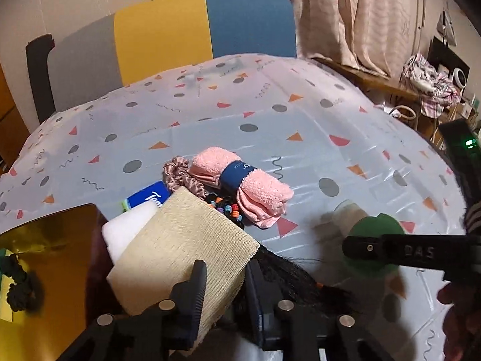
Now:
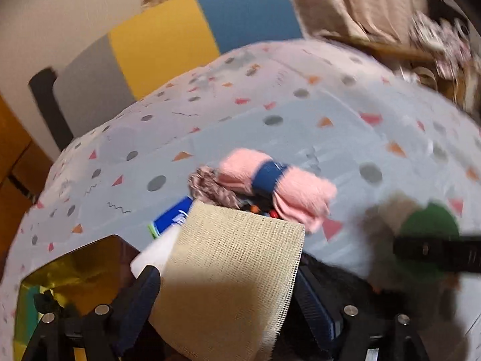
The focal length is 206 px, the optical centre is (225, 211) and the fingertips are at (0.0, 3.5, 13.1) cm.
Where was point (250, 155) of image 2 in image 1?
[223, 154]
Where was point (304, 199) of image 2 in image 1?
[265, 198]
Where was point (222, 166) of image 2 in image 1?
[196, 159]
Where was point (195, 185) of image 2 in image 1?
[168, 172]
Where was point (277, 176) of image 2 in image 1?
[244, 176]
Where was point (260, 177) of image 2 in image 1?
[228, 174]
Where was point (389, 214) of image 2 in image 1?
[341, 221]
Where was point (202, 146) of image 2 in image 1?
[180, 140]
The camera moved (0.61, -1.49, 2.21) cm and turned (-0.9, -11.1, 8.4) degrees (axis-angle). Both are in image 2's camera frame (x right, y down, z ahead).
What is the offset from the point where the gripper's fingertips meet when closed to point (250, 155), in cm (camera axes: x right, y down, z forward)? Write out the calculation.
Same point in image 1: (223, 154)
Lens distortion: small
Corrected for the turn = (223, 154) rotated by (0.9, 11.1, -8.4) degrees = (254, 148)
Parallax in y = 148 − 155 = -7 px, too small to triangulate
Depth ≈ 20.9 cm
Right of the camera = (x − centre x) × depth / focal length = (250 − 225) × 20.9 / 206 = 2.5 cm
Down from the camera = (y − centre y) × depth / focal length = (155 − 211) × 20.9 / 206 = -5.7 cm
Offset = (right, down, depth) − fingertips = (2.5, -5.7, 20.9) − (0.0, 3.5, 13.1) = (2.5, -9.2, 7.8) cm
Between the fingers? no
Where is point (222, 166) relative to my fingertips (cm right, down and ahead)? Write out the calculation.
Same point in image 1: (196, 159)
Lens distortion: small
Corrected for the turn = (196, 159) rotated by (0.9, 11.1, -8.4) degrees = (228, 158)
Parallax in y = 158 − 166 = -8 px, too small to triangulate
Depth ≈ 21.0 cm
Right of the camera = (x − centre x) × depth / focal length = (222 − 225) × 21.0 / 206 = -0.3 cm
Down from the camera = (y − centre y) × depth / focal length = (166 − 211) × 21.0 / 206 = -4.6 cm
Offset = (right, down, depth) − fingertips = (-0.3, -4.6, 21.0) − (0.0, 3.5, 13.1) = (-0.3, -8.1, 7.9) cm
Between the fingers? no
